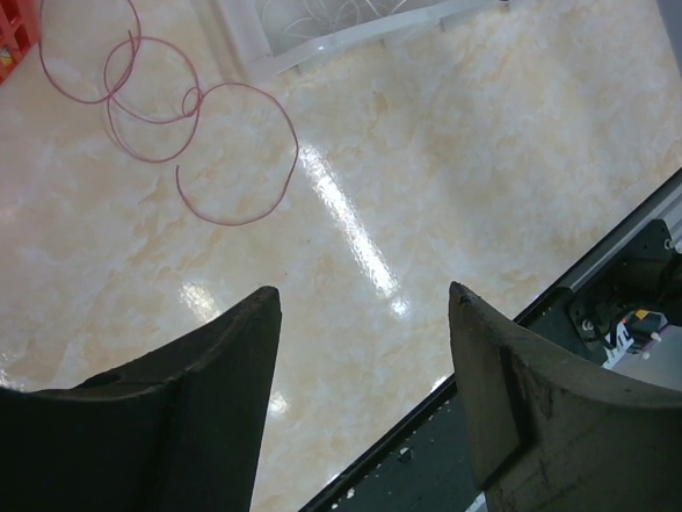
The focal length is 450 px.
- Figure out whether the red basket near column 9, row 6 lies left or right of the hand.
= left
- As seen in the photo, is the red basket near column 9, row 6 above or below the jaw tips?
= above
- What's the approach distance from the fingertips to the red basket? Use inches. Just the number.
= 6.6
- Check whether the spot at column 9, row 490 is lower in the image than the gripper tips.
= yes
